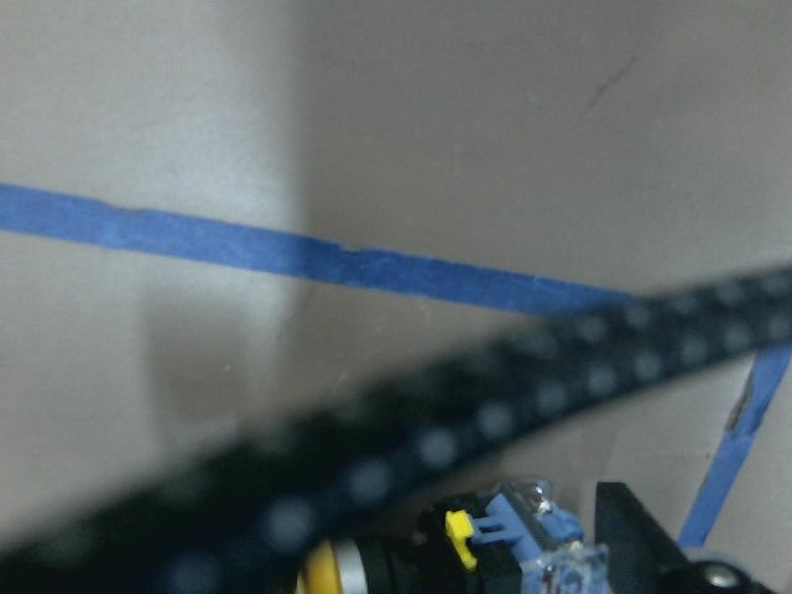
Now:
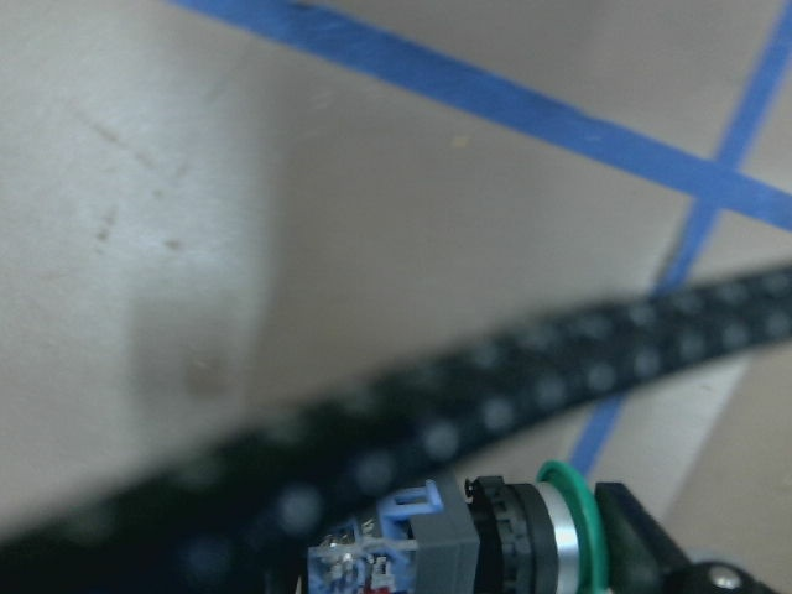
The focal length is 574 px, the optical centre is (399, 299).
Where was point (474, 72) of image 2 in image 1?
[526, 275]
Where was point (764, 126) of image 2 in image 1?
out of view
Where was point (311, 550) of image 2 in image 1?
moved
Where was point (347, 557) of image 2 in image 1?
out of view
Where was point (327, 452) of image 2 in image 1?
moved
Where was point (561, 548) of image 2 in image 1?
out of view
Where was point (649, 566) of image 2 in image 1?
on the gripper
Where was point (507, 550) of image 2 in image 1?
out of view
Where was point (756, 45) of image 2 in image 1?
out of view
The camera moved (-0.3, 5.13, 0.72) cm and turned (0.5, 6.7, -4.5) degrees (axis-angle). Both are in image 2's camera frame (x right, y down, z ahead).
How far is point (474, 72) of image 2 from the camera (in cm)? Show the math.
Match in image 1: (526, 275)
Lens distortion: small
Without the rotation = (526, 275) rotated by (-0.5, -6.7, 4.5) degrees = (458, 288)
Shift in y = 288 − 72 = 216 px
Pixels from centre = 288 − 299 = -11 px
Depth = (focal length × move down − pixels from centre × move ahead) / shift = (574 × 5.13 − (-11) × 0.72) / 216 = (2944.62 − (-7.92)) / 216 = 2952.54 / 216 = 13.7 cm
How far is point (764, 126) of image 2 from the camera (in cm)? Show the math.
Match in image 1: out of view, so can't triangulate
Depth by eye ≈ 15.8 cm
